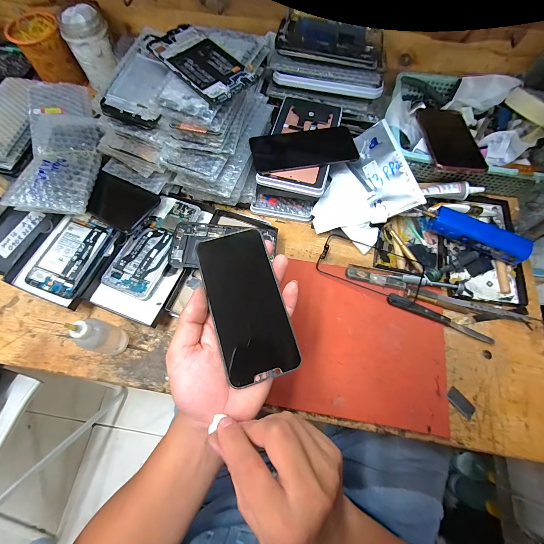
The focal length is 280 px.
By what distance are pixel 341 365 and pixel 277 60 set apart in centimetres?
45.1

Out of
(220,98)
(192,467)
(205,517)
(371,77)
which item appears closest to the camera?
(192,467)

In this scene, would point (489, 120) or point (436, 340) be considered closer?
point (436, 340)

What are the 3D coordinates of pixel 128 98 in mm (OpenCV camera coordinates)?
(-184, -222, 362)

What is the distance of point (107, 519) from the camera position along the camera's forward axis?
265 millimetres

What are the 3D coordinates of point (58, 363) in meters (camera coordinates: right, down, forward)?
(-0.280, 0.120, 0.371)

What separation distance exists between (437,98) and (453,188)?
0.183 metres

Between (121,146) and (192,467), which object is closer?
(192,467)

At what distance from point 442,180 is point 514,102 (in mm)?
156

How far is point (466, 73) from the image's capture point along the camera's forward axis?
468 millimetres

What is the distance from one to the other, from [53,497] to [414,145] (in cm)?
131.6

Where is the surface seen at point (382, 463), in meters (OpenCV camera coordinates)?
(0.168, 0.291, 0.431)

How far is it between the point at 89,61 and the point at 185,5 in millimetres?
188

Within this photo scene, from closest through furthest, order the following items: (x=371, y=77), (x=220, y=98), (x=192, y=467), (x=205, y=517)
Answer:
(x=192, y=467), (x=220, y=98), (x=205, y=517), (x=371, y=77)

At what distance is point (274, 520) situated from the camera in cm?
17.9

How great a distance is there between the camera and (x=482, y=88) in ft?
1.490

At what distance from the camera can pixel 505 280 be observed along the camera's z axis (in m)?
0.412

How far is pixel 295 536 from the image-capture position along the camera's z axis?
0.581ft

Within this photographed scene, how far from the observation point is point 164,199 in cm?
43.6

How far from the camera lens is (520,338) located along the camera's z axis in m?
0.390

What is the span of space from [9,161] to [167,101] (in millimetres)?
292

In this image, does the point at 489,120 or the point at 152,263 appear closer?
the point at 152,263

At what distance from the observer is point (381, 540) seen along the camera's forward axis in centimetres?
23.1
